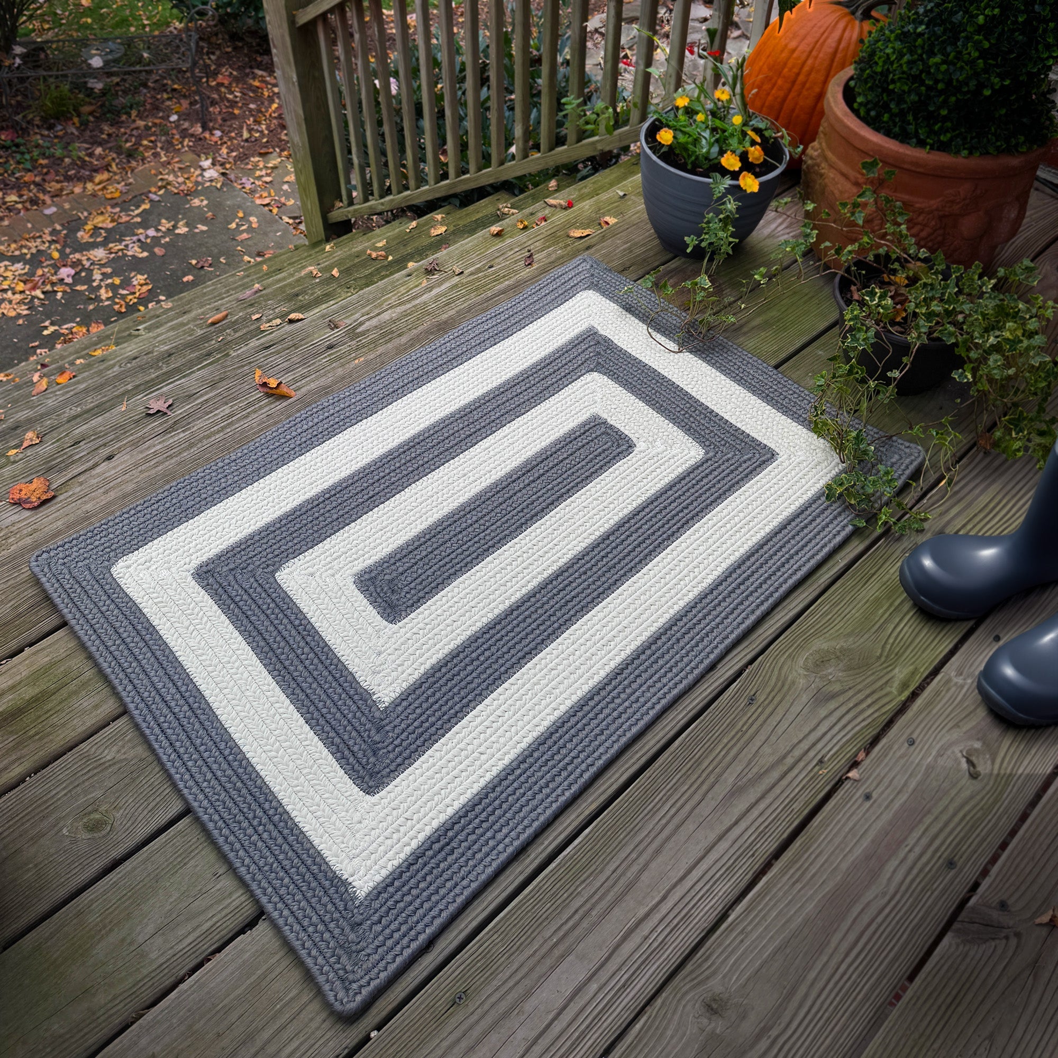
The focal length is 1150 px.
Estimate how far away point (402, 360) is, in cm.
175.0
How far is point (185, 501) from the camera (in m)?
1.58
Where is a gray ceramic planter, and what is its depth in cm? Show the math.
Pixel: (696, 195)
Opposite edges: (643, 194), (772, 197)
Apparent span = sqrt((772 - 643)**2 + (197 - 194)**2) = 129 px
Physical span ~ 19.9 cm
Depth = focal length * physical span / apparent span = 1150 * 19.9 / 129 = 177.4 cm
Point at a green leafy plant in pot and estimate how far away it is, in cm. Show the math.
Pixel: (709, 161)
Opposite edges: (683, 254), (738, 59)
Apparent span = sqrt((738 - 683)**2 + (254 - 59)**2) = 203 px
Physical span ~ 30.8 cm
Depth = focal length * physical span / apparent span = 1150 * 30.8 / 203 = 174.5 cm
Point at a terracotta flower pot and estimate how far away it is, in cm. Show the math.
Pixel: (919, 183)
Opposite edges: (807, 149), (1023, 217)
Apparent span = sqrt((1023 - 807)**2 + (217 - 149)**2) = 226 px
Physical span ~ 32.4 cm
Depth = focal length * physical span / apparent span = 1150 * 32.4 / 226 = 164.9 cm
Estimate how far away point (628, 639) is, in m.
1.45
